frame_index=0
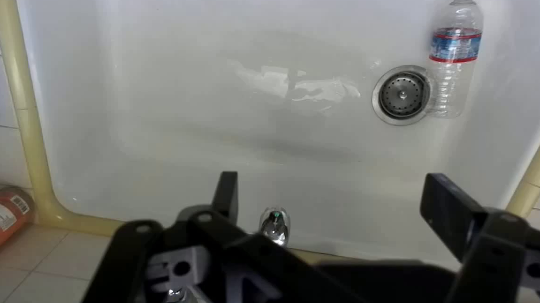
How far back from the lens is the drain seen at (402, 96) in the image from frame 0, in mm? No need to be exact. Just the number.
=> 618
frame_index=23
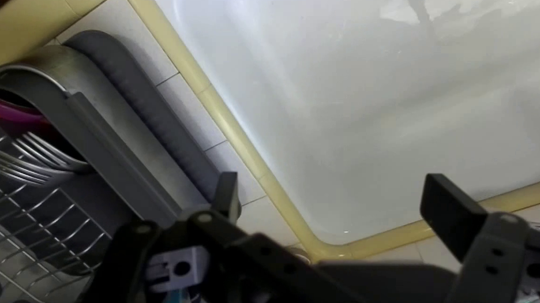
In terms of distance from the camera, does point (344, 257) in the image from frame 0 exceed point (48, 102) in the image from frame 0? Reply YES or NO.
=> YES
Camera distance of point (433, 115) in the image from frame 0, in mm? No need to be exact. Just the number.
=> 632
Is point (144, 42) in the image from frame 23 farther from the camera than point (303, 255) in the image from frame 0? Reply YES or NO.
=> NO
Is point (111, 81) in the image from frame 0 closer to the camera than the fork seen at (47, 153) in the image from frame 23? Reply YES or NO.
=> NO
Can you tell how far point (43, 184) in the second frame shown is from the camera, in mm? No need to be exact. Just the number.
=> 299
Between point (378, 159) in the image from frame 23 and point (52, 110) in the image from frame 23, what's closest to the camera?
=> point (52, 110) in the image from frame 23
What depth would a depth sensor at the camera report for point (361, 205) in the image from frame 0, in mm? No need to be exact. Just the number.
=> 680
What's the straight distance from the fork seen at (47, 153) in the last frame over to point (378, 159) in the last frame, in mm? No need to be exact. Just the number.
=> 542
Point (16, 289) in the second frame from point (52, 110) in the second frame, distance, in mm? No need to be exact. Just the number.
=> 419
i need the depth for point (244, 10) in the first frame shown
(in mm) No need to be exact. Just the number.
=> 572
